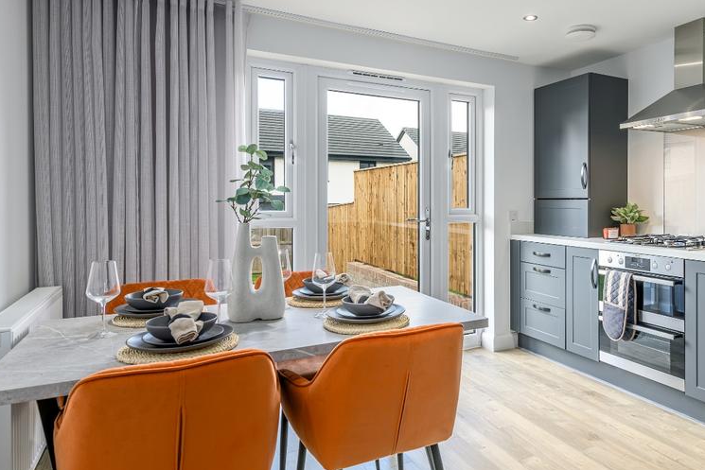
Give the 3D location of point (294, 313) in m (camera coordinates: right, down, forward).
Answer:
(-0.22, 0.30, 1.93)

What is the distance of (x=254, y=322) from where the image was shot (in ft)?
6.03

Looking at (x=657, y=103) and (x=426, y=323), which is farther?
(x=657, y=103)

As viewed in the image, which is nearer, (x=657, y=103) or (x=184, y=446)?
(x=184, y=446)

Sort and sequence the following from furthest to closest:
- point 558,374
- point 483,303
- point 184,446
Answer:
1. point 483,303
2. point 558,374
3. point 184,446

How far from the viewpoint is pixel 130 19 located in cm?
281

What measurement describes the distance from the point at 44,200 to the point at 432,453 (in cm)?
228

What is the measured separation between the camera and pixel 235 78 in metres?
3.08

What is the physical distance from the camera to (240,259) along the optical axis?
1.79 meters

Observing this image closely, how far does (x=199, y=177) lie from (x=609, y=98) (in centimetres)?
310

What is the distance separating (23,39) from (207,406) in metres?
2.31

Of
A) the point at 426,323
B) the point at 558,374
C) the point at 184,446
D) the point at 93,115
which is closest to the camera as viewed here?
the point at 184,446

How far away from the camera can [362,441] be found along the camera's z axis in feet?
4.85

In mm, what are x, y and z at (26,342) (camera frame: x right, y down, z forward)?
(-1009, 336, 1644)

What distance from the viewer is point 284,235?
3540 millimetres

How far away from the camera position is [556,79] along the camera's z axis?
4273mm

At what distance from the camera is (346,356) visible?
139cm

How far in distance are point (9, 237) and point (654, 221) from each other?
406 centimetres

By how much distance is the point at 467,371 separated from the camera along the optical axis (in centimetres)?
360

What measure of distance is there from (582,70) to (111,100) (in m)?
3.77

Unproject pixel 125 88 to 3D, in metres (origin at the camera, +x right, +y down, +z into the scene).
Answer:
(-1.24, -0.81, 2.83)

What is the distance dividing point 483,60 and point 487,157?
0.79m

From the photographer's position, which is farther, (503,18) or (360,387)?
(503,18)
